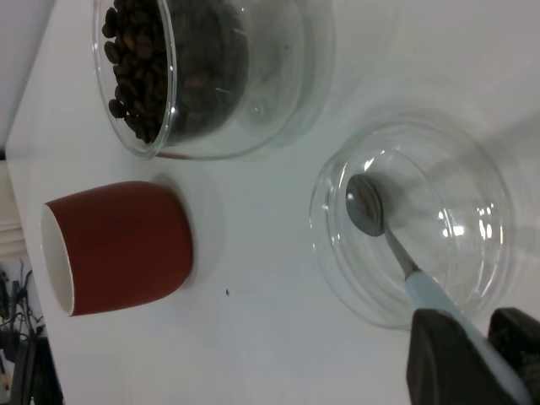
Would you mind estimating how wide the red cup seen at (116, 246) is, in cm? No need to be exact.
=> 11 centimeters.
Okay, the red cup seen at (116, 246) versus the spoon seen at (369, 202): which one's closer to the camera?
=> The spoon.
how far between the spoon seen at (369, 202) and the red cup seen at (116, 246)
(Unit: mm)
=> 192 millimeters.
